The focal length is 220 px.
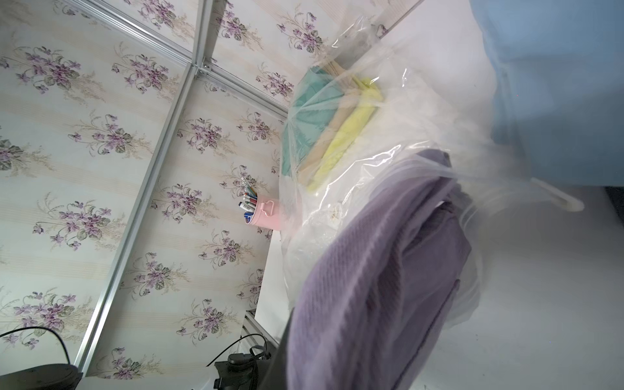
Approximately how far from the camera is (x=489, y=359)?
0.701ft

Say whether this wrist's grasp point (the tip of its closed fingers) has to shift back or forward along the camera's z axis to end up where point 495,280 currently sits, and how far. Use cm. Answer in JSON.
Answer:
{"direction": "forward", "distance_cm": 13.1}

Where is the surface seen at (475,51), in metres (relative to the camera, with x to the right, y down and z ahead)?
(0.232, -0.192, 0.315)

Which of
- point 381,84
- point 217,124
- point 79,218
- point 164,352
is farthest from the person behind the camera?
point 217,124

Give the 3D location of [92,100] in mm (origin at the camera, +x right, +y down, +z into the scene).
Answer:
(-619, -242, 611)

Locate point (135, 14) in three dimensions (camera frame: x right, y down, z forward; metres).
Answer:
(-0.527, -0.491, 0.642)

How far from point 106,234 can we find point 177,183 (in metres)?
0.215

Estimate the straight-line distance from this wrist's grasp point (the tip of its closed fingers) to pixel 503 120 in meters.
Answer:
0.307

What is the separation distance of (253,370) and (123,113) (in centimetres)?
73.5

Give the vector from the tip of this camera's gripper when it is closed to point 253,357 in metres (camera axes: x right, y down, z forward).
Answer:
(-0.131, 0.279, 0.378)

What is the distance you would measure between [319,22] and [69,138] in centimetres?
72.0

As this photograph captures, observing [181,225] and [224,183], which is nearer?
[181,225]

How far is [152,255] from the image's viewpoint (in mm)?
646

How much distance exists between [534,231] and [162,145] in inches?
32.74

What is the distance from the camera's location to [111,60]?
2.103 feet

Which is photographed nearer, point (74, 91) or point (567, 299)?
point (567, 299)

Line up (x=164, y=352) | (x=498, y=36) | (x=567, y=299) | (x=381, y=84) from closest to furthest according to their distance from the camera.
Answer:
(x=567, y=299) → (x=498, y=36) → (x=381, y=84) → (x=164, y=352)

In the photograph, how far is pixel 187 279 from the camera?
0.687m

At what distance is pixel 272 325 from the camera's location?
1.937 feet

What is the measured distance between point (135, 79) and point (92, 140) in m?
0.210

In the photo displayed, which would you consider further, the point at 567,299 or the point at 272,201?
the point at 272,201

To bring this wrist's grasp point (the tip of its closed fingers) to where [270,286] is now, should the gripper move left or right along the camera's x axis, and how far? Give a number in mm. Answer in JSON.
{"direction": "left", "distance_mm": 132}

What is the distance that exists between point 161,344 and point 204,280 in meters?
0.185

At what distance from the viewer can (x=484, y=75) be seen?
0.294 meters

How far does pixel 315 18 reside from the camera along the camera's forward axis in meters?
0.563

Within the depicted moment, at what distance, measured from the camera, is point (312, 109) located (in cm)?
51.2

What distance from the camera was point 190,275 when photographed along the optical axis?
0.693m
